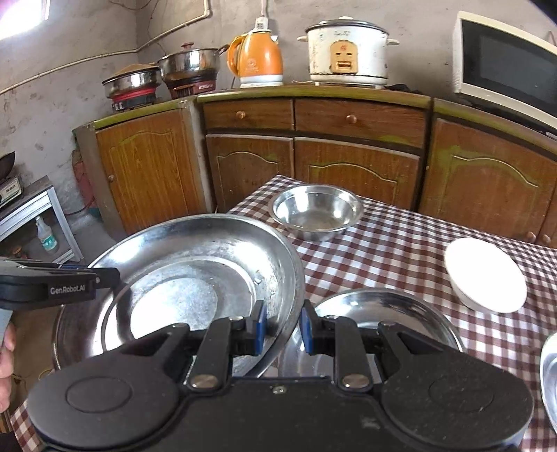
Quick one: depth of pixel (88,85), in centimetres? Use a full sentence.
The estimated depth of pixel (88,85) from the camera is 121.5cm.
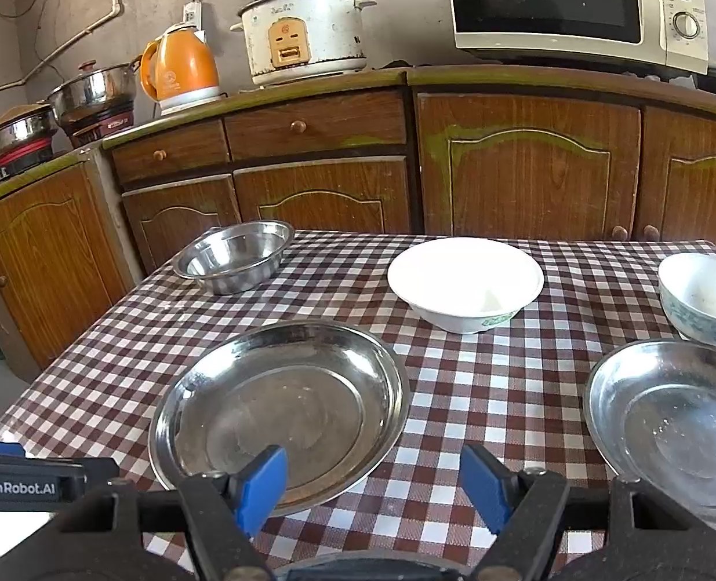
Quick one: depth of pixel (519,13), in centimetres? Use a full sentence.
The estimated depth of pixel (519,13) from the camera is 60.0cm.
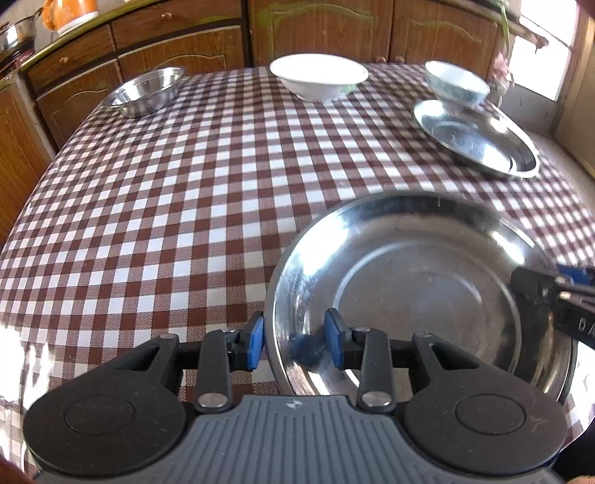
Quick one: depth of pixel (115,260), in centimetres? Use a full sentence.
The estimated depth of pixel (115,260) from the camera is 22.6cm.
